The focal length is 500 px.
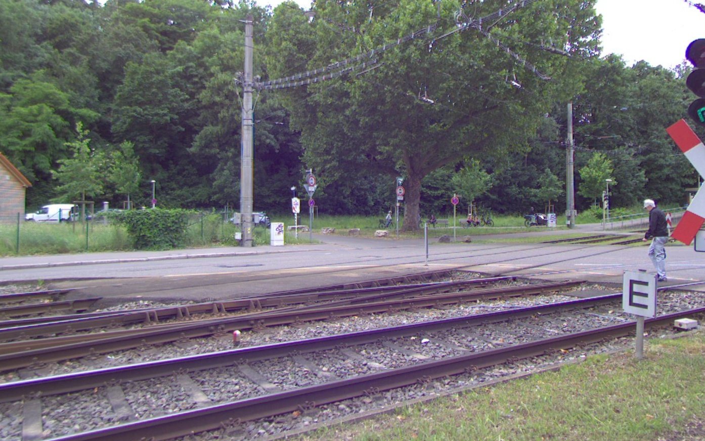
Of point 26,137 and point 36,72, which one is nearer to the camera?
point 26,137

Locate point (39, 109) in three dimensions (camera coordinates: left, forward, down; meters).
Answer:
(30.73, 47.40, -10.46)

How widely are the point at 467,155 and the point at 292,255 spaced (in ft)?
90.9

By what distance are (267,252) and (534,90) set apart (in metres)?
19.1

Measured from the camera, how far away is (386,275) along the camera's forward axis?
1206 centimetres

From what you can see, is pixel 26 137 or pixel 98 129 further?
pixel 98 129

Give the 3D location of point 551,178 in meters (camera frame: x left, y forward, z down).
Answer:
(-20.69, 52.60, -4.21)

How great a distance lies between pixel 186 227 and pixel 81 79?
37070 millimetres

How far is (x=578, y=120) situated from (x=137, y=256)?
64.6m

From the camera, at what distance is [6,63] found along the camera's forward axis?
54.9 meters

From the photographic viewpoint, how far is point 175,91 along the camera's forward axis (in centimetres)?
4847

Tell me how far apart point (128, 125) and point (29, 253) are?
107 feet

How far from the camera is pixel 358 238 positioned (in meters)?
28.8

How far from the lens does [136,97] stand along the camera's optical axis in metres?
47.6

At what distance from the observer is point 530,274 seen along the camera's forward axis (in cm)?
1245

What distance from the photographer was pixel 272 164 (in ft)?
201

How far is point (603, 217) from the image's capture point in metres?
50.1

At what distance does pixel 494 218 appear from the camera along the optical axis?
48225mm

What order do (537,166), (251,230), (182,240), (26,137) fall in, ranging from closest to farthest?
(182,240), (251,230), (26,137), (537,166)

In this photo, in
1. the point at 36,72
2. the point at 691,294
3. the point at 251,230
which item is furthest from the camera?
the point at 36,72

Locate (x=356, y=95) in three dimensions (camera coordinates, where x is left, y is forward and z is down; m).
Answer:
(-0.21, 27.95, -6.81)

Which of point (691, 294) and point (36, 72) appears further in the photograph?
point (36, 72)

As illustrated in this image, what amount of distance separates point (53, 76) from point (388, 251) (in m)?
48.0
